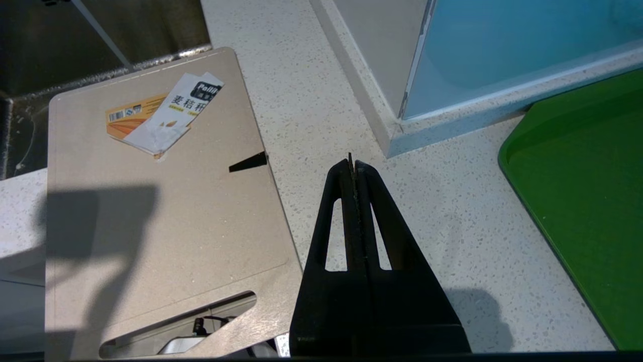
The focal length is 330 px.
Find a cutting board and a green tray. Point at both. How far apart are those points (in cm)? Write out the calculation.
Cutting board: at (150, 210), depth ~ 36.9 cm
Green tray: at (588, 201), depth ~ 34.3 cm
Gap across the image ~ 48.0 cm
Depth gap = 36.9 - 34.3 = 2.6 cm
Straight-line distance = sqrt(gap across the image**2 + depth gap**2) = sqrt(48.0**2 + 2.6**2) = 48.1 cm
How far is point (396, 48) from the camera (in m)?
0.290
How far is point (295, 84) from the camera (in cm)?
43.4
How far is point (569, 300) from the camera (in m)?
0.306
